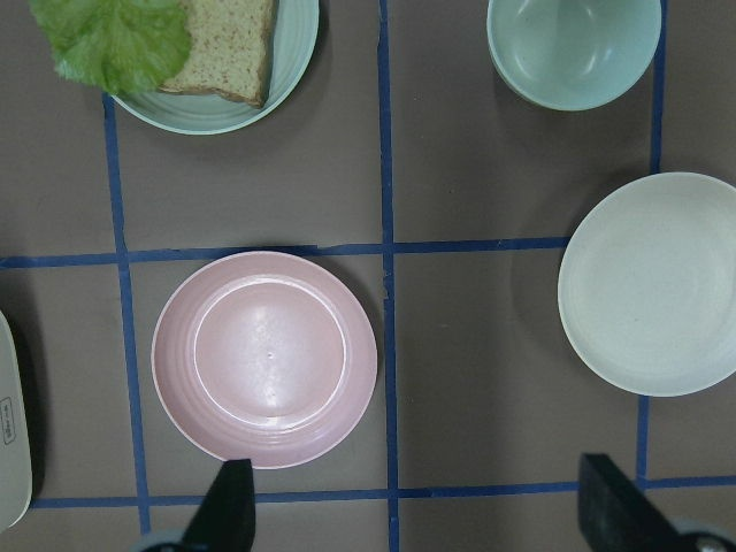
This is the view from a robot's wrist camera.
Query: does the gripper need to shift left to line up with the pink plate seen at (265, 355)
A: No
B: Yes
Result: B
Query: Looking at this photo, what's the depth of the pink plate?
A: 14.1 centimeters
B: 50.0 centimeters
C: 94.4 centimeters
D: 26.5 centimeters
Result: B
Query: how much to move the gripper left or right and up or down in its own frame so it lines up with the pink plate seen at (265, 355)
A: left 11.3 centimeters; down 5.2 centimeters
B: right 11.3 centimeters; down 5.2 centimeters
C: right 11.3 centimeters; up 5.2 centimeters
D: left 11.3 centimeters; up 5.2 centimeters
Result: A
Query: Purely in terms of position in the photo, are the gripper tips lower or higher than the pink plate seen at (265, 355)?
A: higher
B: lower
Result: B
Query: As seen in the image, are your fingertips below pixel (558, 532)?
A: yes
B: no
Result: B
